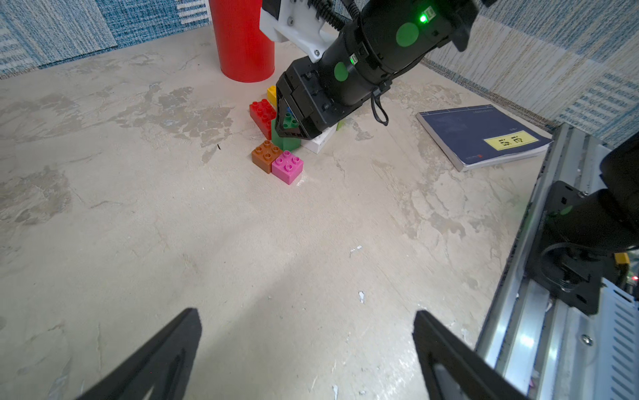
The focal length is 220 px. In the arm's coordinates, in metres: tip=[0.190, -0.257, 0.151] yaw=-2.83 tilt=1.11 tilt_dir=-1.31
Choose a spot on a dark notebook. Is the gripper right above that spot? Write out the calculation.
Dark notebook: at (480, 138)
Spot straight below the gripper: (295, 347)
Gap right in the image: about 0.307 m
Gap up in the image: about 0.286 m
Image right, in the arm's axes = (cos(yaw), sin(yaw)) = (cos(-2.83), sin(-2.83)) = (-0.952, -0.307)
Image up, in the arm's axes = (-sin(yaw), cos(yaw)) = (0.307, -0.952)
Move = gap right * image right + gap up * image up = 0.307 * (-0.952, -0.307) + 0.286 * (0.307, -0.952) = (-0.204, -0.367) m
New position = tip + move = (0.190, -0.257) + (-0.204, -0.367) = (-0.014, -0.624) m
Length of the move = sqrt((-0.204)^2 + (-0.367)^2) = 0.420 m
Lined up (within 0.02 m)? 0.420 >= 0.02, so no
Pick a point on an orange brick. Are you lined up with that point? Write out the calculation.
Orange brick: at (267, 152)
Spot straight below the gripper: (295, 347)
Gap right in the image: about -0.047 m
Gap up in the image: about 0.206 m
Image right, in the arm's axes = (cos(yaw), sin(yaw)) = (cos(-2.83), sin(-2.83)) = (-0.952, -0.307)
Image up, in the arm's axes = (-sin(yaw), cos(yaw)) = (0.307, -0.952)
Move = gap right * image right + gap up * image up = -0.047 * (-0.952, -0.307) + 0.206 * (0.307, -0.952) = (0.108, -0.182) m
New position = tip + move = (0.190, -0.257) + (0.108, -0.182) = (0.298, -0.439) m
Length of the move = sqrt(0.108^2 + (-0.182)^2) = 0.212 m
Lined up (within 0.02 m)? 0.212 >= 0.02, so no
